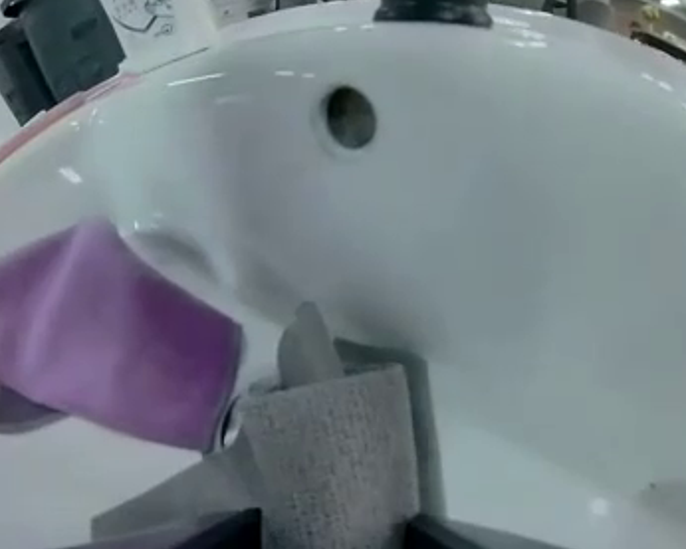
At what distance from the camera does the purple towel at x=86, y=333 appear?
Answer: 5.3 inches.
Which of the two, the spot at x=163, y=405 or the grey towel at x=328, y=504, is further from the camera?
Answer: The spot at x=163, y=405.
distance from camera to the spot at x=115, y=492?
Answer: 3.6 inches.
Pick the farther one: the spot at x=500, y=304 or the spot at x=74, y=288.
Answer: The spot at x=74, y=288.
Tell me which of the spot at x=399, y=510 and the spot at x=399, y=308 sits nearer to the lens.
Answer: The spot at x=399, y=510.
